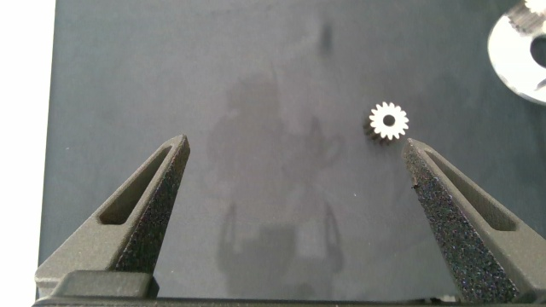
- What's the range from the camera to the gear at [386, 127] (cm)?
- The depth is 30.1 cm.
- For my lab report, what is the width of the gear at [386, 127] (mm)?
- 42 mm, roughly.
